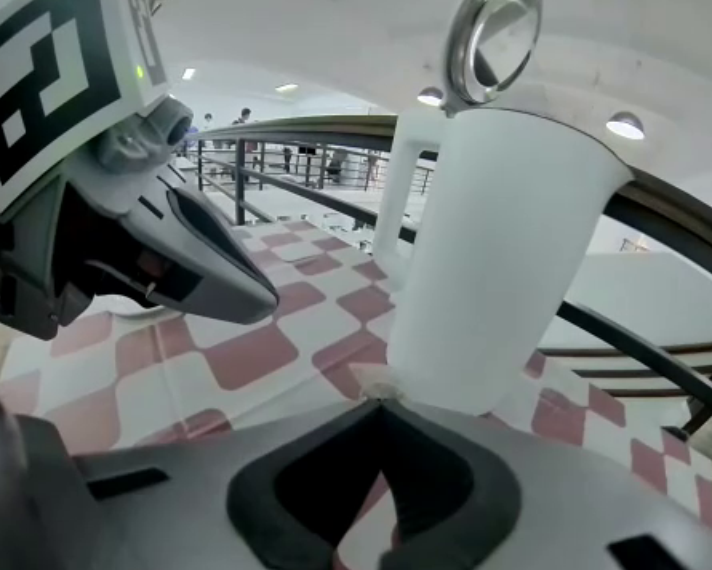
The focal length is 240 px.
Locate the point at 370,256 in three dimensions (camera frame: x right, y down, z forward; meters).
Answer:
(0.029, -0.057, 0.489)

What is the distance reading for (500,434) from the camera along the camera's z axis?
0.206ft

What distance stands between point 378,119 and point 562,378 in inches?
23.11

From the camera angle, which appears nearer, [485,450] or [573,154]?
[485,450]

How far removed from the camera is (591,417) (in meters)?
0.185

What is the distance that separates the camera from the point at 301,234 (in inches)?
21.66

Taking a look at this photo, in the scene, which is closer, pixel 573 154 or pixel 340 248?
pixel 573 154

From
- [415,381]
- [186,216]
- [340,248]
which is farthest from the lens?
[340,248]

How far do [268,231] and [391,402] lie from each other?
0.525m

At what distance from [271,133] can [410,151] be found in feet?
2.829

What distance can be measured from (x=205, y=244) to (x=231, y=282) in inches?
0.93

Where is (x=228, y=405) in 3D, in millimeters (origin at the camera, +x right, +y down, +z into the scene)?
(-109, 100, 181)

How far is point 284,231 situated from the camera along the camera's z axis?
55.5 centimetres

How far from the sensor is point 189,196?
0.124m

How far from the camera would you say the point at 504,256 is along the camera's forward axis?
13.2cm

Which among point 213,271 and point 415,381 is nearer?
point 213,271

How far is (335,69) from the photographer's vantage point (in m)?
3.653

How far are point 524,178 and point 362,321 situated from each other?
9.32 inches

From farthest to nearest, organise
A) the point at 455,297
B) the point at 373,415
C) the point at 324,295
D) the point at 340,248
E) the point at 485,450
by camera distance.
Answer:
1. the point at 340,248
2. the point at 324,295
3. the point at 455,297
4. the point at 373,415
5. the point at 485,450

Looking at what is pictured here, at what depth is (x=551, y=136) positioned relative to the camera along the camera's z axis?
10.3cm

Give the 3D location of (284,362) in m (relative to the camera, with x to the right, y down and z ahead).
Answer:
(-0.072, 0.076, 0.231)

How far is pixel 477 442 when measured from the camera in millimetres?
62
